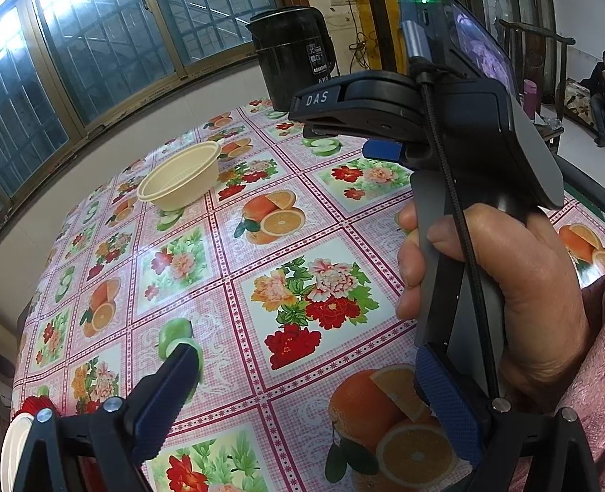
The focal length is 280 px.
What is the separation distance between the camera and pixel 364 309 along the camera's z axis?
19.4 cm

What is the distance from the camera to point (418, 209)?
124mm

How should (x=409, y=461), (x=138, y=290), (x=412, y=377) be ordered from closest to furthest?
(x=409, y=461) < (x=412, y=377) < (x=138, y=290)

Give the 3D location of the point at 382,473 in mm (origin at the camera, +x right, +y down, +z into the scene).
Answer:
(44, 124, 111)

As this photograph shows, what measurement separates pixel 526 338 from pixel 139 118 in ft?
4.77

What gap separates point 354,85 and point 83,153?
1.46 metres

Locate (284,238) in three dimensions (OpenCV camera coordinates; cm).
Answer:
(-1.7, -0.8, 27.2)

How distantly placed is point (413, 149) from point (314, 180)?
0.22 metres

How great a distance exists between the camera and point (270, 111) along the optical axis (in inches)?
23.65

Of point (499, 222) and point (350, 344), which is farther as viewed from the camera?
point (350, 344)

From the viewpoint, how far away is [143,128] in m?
1.09

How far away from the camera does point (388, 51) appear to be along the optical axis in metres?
1.19

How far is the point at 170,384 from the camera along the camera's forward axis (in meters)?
0.08

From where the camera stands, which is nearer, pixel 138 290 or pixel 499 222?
pixel 499 222

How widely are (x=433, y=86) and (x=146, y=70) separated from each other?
5.196 feet

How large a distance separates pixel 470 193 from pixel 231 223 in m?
0.26

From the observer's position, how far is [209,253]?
0.28 metres

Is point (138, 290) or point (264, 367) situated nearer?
point (264, 367)

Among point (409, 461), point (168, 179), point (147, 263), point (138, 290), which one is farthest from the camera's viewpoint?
point (168, 179)

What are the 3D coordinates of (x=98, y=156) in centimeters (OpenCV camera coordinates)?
(-99.0, -46.1, 104.1)

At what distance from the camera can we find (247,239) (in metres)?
0.28

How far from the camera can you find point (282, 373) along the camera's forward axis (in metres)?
0.17
